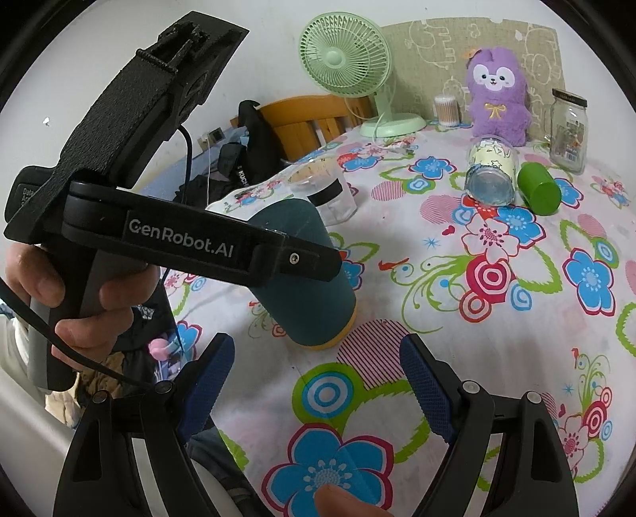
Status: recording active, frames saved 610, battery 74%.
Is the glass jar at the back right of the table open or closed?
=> It is closed with a dark lid.
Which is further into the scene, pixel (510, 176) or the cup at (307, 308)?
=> pixel (510, 176)
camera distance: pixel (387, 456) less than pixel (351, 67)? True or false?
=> True
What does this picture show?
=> A hand holds a black gripper device over a table with a colourful floral cloth, on which sit a green fan, a purple plush toy, jars and cups.
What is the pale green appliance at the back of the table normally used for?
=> It is used to blow air and keep people cool.
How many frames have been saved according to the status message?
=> The status message says 610 frames have been saved.
